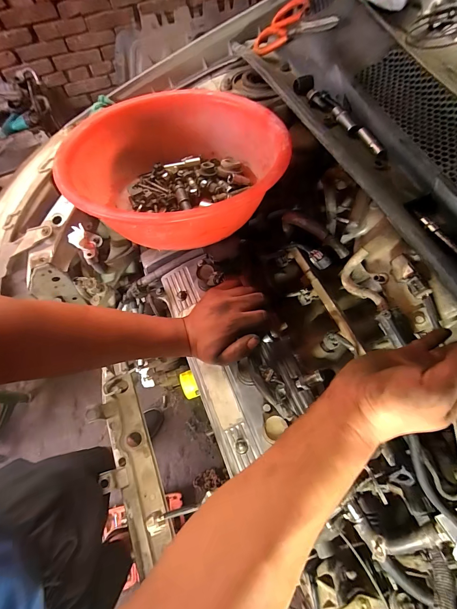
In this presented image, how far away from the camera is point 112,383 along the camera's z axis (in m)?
0.930

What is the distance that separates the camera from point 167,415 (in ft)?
4.468

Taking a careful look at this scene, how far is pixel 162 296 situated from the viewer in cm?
59.7

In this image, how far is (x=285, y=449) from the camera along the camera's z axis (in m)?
0.285

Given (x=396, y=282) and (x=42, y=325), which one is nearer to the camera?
(x=42, y=325)

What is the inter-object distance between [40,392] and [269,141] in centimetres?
151.3

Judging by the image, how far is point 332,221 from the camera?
61.0 cm

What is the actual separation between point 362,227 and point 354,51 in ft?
0.769

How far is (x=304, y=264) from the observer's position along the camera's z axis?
1.789 feet

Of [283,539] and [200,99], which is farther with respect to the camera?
[200,99]

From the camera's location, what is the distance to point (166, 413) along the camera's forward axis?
136.4 cm

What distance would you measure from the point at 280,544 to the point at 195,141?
647 mm

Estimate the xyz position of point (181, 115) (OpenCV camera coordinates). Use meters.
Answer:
(-0.090, -0.361, 0.580)

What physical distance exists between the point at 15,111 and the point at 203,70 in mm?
1083

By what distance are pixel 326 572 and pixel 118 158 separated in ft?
2.767

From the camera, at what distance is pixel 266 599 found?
0.227 metres

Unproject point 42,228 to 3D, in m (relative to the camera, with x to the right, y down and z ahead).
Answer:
(-0.333, -0.137, 0.547)

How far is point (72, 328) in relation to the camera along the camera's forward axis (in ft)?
1.078

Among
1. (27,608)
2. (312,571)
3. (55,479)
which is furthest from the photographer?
(55,479)

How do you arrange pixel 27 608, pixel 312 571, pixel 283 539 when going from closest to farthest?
pixel 283 539 < pixel 27 608 < pixel 312 571

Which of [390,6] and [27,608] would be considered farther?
[390,6]

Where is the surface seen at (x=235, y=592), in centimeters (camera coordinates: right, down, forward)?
(0.5, 21.6, 22.8)

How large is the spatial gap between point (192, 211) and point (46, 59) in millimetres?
1741
